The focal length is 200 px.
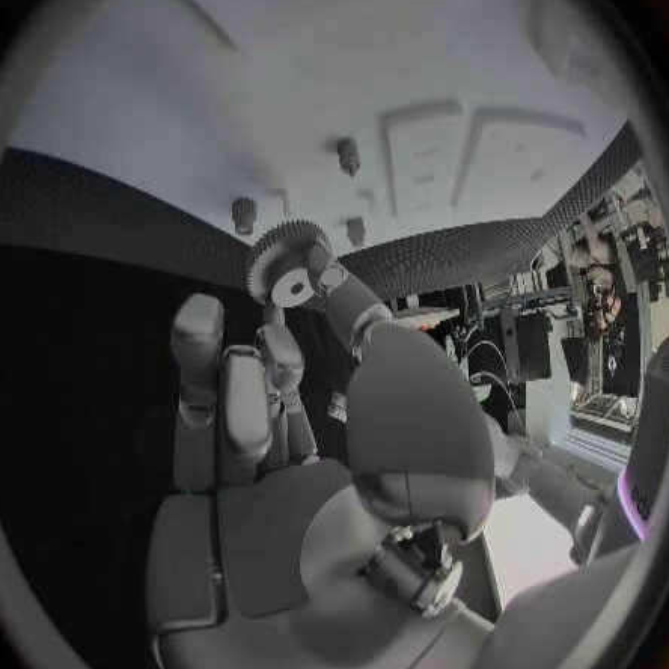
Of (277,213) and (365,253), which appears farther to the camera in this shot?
(365,253)

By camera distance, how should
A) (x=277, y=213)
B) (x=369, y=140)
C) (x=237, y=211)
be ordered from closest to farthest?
(x=369, y=140) < (x=237, y=211) < (x=277, y=213)

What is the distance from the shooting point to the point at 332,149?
0.119m

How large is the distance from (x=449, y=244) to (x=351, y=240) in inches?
7.65

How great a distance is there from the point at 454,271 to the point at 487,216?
0.839 ft

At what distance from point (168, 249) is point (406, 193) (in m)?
0.254

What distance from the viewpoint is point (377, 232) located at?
24.0 cm

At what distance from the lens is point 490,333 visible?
42.58 inches

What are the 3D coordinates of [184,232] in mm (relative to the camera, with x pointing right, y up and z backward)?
(-149, 85, -161)

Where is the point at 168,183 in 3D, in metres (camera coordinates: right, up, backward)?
(-0.118, 0.090, -0.100)

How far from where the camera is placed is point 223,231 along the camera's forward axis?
182mm

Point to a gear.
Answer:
(288, 268)

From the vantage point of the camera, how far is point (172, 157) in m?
0.085

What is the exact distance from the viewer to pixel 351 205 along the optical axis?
184mm

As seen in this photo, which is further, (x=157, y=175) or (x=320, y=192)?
(x=320, y=192)

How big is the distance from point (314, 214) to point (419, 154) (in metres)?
0.108

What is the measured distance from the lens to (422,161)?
0.416ft

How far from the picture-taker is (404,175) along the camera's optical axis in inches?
5.55
